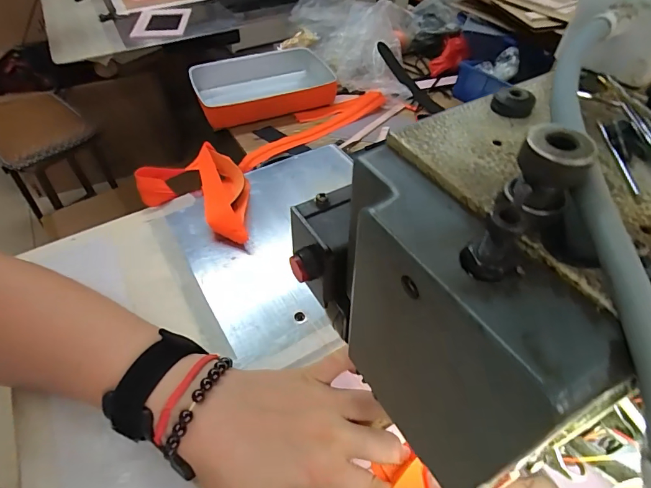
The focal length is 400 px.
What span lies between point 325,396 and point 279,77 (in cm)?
75.0

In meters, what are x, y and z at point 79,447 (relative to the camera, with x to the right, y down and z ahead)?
(-0.184, 0.153, 0.295)

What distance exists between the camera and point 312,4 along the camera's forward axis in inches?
38.42

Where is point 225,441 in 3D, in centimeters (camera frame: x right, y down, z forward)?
(-5.8, 11.4, 23.0)

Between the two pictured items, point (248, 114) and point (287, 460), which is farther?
point (248, 114)

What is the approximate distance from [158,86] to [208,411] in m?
1.50

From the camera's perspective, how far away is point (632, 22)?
0.16m

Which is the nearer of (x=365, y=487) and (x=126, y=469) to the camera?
(x=365, y=487)

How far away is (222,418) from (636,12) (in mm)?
277

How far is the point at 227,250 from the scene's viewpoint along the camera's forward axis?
1.391 ft

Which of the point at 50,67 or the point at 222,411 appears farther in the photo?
the point at 50,67

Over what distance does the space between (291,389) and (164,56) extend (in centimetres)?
137.9

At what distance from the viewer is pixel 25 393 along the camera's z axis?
31.1 centimetres

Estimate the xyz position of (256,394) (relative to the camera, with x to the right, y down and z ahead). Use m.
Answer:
(-0.044, 0.094, 0.249)

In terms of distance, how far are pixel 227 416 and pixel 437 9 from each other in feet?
3.23

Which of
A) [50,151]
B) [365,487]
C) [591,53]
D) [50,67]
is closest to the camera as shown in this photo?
[591,53]

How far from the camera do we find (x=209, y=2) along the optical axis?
0.98 metres

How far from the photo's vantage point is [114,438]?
0.988 feet

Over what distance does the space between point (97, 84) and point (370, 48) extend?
1.10m

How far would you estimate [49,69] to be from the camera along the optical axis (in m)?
1.50

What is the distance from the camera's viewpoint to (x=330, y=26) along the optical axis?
93.0 centimetres

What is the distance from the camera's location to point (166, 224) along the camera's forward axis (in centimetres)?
44.7

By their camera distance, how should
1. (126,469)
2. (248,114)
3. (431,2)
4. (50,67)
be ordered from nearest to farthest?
1. (126,469)
2. (248,114)
3. (431,2)
4. (50,67)
